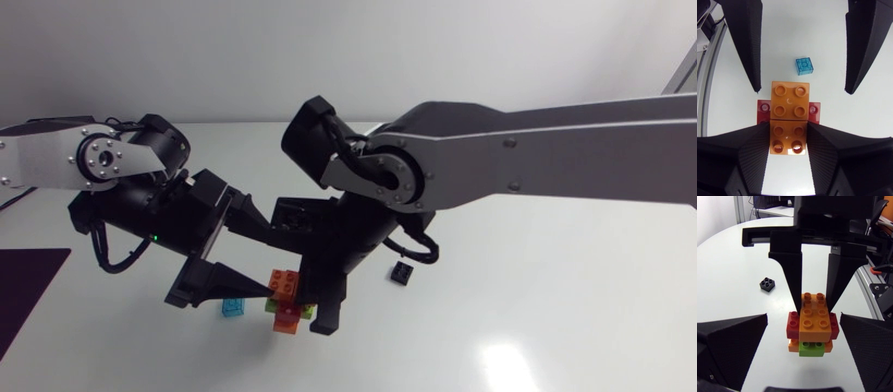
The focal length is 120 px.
front-most of the point at (872, 293), the stacked duplo bricks at (810, 326): The stacked duplo bricks at (810, 326)
depth at the point at (842, 248): 105mm
which nearer the point at (741, 268) or the point at (723, 316): The point at (723, 316)
camera proximity the point at (817, 379) vs the point at (733, 234): The point at (817, 379)
